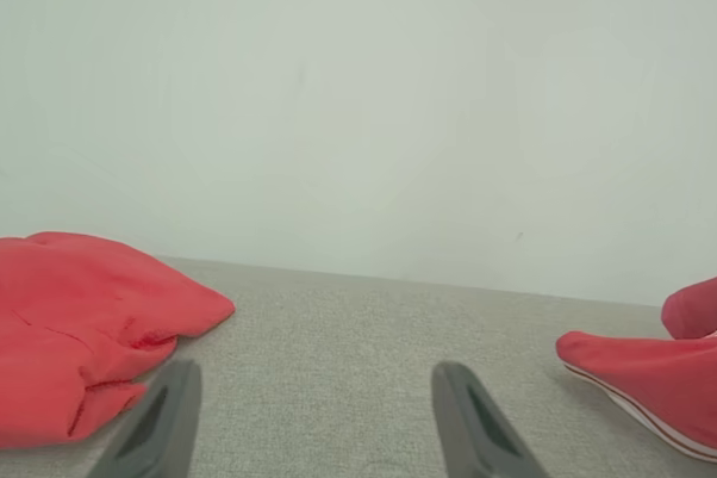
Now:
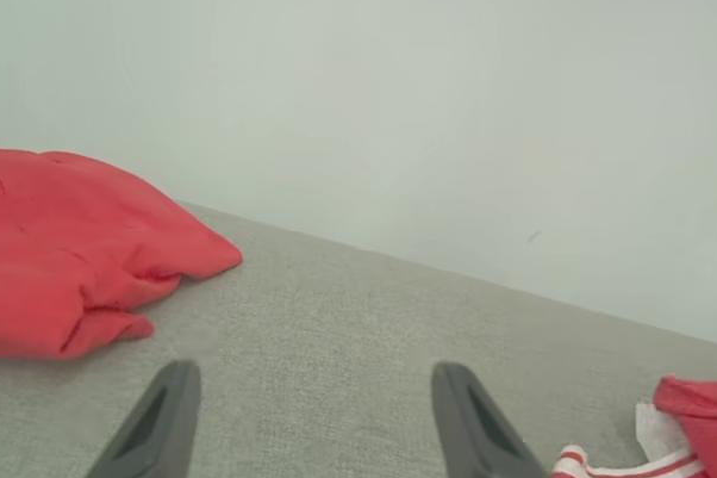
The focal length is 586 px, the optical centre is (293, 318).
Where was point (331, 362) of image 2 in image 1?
[333, 400]
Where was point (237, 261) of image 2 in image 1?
[230, 312]
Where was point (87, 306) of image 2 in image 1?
[88, 386]
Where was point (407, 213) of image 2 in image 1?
[393, 231]
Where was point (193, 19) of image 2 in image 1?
[157, 80]
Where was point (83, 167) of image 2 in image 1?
[70, 244]
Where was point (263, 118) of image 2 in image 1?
[239, 162]
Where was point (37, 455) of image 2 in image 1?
out of view
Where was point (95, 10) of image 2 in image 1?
[62, 85]
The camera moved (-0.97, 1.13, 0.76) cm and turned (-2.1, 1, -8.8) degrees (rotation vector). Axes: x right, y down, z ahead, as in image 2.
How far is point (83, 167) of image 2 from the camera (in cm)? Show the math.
In image 1: (70, 244)
Lens distortion: small
Corrected for the turn = (70, 244) rotated by (2.1, -1, 8.8) degrees = (73, 187)
Shift in y = 187 − 167 = 20 px
Pixels from centre = 187 − 318 = -131 px
Depth = (focal length × move down − pixels from centre × move ahead) ÷ shift = (586 × 1.13 − (-131) × 0.76) ÷ 20 = (662.18 − (-99.56)) ÷ 20 = 761.74 ÷ 20 = 38.1 cm
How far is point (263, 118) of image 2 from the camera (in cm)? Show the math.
In image 1: (239, 162)
Lens distortion: small
Corrected for the turn = (239, 162) rotated by (2.1, -1, 8.8) degrees = (255, 131)
Shift in y = 131 − 118 = 13 px
Pixels from centre = 131 − 318 = -187 px
Depth = (focal length × move down − pixels from centre × move ahead) ÷ shift = (586 × 1.13 − (-187) × 0.76) ÷ 13 = (662.18 − (-142.12)) ÷ 13 = 804.3 ÷ 13 = 61.9 cm
